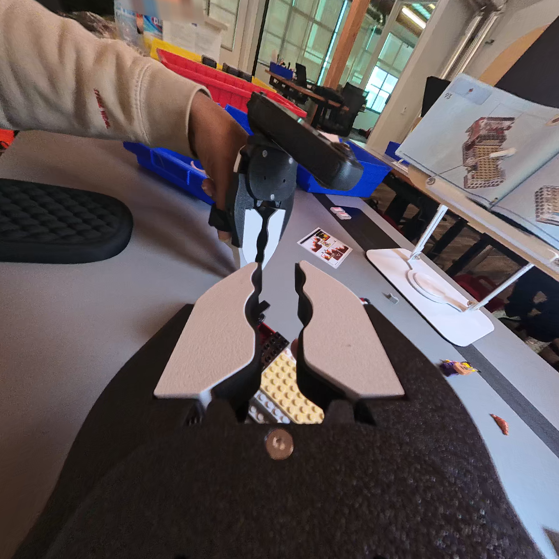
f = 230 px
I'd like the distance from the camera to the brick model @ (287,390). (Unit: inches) about 8.0 in
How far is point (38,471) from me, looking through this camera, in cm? about 13.9 cm
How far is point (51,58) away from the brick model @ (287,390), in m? about 0.346 m
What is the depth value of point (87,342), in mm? about 196 mm
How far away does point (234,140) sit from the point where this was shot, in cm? about 23.1 cm
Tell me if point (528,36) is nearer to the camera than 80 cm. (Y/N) Y
